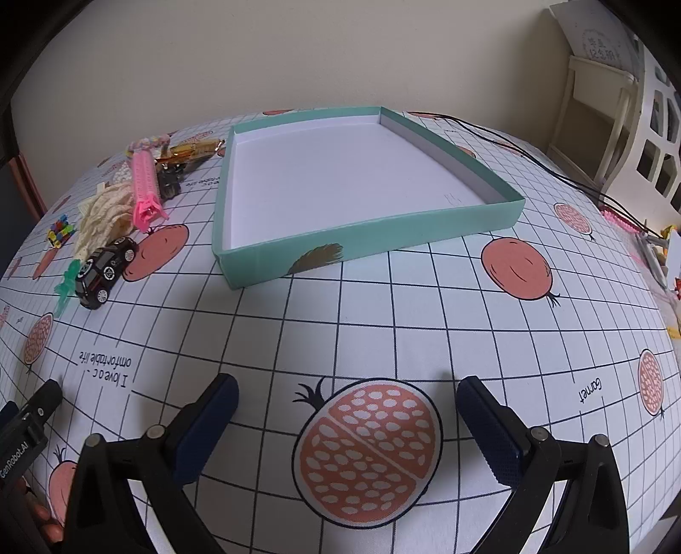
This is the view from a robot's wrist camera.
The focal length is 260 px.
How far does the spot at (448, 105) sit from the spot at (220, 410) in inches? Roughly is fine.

25

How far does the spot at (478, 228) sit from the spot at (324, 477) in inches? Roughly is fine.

7

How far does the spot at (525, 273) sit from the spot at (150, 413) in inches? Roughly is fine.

10

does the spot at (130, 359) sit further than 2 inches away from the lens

Yep

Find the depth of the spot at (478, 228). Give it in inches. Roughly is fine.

7

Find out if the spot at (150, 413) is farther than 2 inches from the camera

Yep

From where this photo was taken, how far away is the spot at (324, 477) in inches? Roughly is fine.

4

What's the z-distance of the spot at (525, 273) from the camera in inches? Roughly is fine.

6

